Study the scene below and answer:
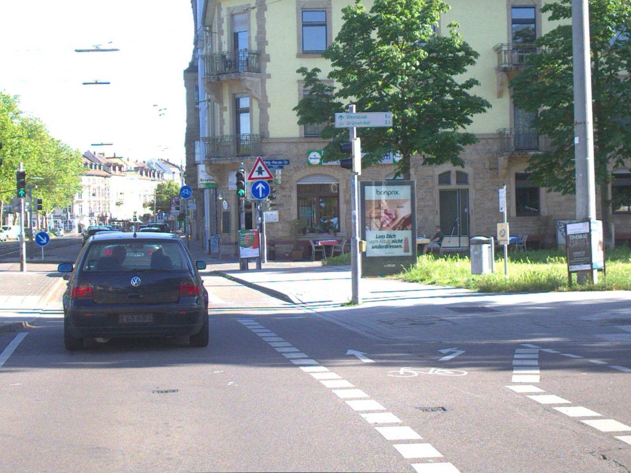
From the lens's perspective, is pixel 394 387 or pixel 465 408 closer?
pixel 465 408

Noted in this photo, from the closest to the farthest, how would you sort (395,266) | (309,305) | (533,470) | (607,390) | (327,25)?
(533,470)
(607,390)
(309,305)
(395,266)
(327,25)

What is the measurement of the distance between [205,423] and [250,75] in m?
47.0

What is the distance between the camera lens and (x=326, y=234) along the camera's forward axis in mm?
57346

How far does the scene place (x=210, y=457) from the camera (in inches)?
341

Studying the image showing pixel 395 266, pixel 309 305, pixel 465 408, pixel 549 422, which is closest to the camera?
pixel 549 422

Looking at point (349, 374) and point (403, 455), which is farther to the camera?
point (349, 374)

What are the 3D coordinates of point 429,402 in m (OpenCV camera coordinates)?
(0.94, 1.36, 11.16)

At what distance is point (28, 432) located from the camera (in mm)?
9817

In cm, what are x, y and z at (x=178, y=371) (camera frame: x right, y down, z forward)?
(-143, 140, 1406)

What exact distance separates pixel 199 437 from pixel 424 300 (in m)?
15.4

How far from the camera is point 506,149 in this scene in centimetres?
5755

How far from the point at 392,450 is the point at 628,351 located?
7.27m

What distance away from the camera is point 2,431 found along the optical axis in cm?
980

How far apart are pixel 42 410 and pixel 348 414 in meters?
2.54

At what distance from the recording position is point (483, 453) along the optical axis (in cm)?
875

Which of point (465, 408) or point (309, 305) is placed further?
point (309, 305)

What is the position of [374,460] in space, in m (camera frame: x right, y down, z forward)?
(0.37, 1.41, 8.59)

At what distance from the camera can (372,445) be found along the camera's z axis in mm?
9033

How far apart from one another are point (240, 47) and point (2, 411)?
48.3 m

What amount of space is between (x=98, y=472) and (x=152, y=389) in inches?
166

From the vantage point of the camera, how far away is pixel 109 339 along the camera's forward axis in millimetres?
15070

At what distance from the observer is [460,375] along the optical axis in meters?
13.1
